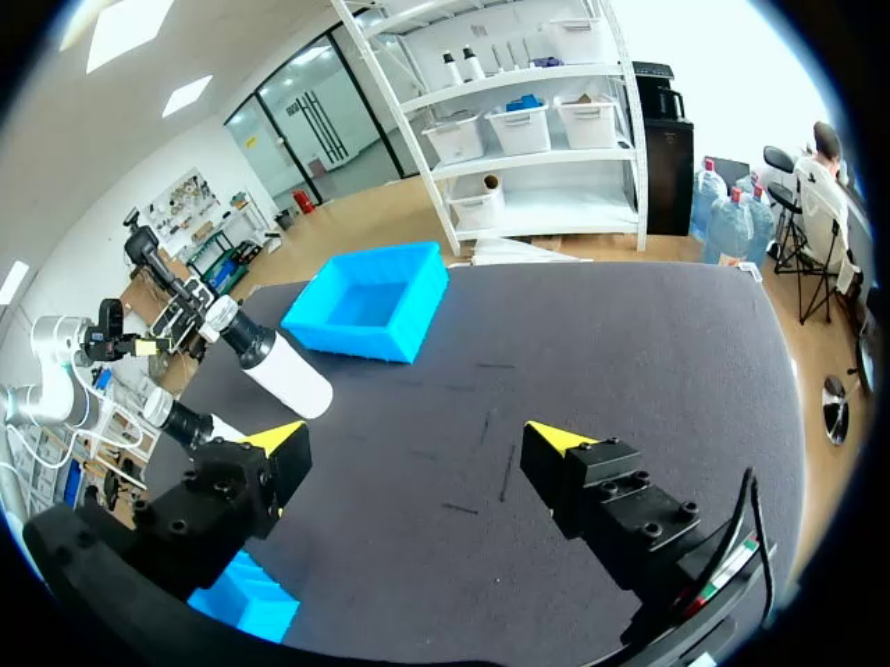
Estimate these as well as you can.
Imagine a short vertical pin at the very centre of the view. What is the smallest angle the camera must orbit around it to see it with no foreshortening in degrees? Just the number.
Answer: 46
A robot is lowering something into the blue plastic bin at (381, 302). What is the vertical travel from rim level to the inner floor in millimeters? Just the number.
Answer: 67
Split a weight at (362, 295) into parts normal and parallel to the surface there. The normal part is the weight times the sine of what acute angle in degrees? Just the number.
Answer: 86
